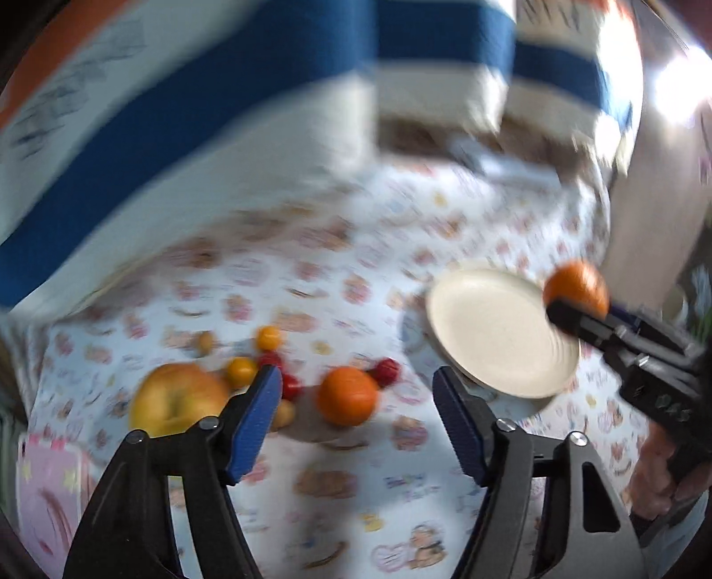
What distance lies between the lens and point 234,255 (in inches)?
9.41

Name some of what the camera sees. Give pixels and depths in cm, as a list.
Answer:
- big yellow apple (176, 399): 14.6 cm

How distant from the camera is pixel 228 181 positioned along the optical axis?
5.15 inches

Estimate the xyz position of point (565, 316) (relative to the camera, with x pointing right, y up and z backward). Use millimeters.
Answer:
(117, -10, -119)

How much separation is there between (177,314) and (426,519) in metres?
0.307

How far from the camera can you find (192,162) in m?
0.125

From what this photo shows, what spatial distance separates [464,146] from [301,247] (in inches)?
10.63

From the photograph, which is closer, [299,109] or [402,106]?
[299,109]

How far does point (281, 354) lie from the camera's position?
0.263m

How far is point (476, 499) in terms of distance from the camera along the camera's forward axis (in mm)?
159

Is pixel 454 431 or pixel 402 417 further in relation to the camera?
pixel 402 417

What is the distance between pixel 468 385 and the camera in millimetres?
239

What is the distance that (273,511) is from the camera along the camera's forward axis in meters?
0.153

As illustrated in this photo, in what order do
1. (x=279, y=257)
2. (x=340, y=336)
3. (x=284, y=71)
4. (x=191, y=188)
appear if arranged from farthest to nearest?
(x=340, y=336) > (x=279, y=257) > (x=191, y=188) > (x=284, y=71)

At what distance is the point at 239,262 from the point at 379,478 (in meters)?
0.228

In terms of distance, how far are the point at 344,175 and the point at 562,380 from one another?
11.10 inches

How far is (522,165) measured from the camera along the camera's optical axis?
10.23 inches

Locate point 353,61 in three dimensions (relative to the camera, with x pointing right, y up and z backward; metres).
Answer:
(-0.001, 0.102, -0.086)
